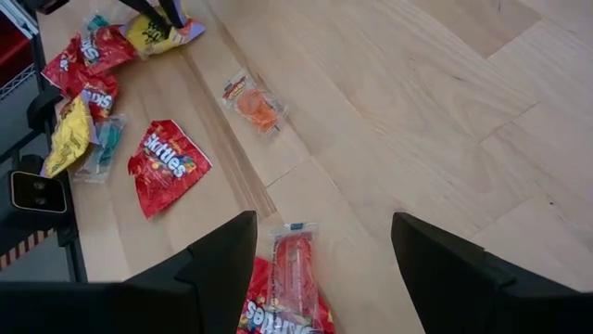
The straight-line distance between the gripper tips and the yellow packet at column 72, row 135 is 314 millimeters.
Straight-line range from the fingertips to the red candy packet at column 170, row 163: 199 millimeters.
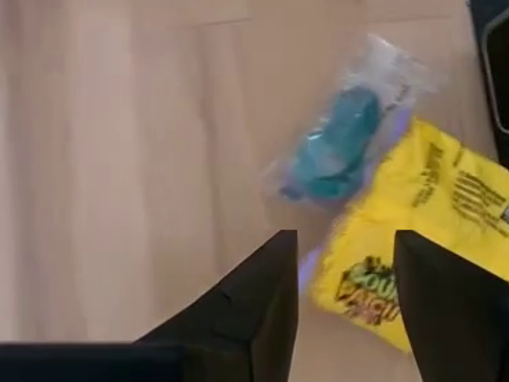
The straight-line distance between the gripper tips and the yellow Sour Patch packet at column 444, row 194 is 55 millimeters.
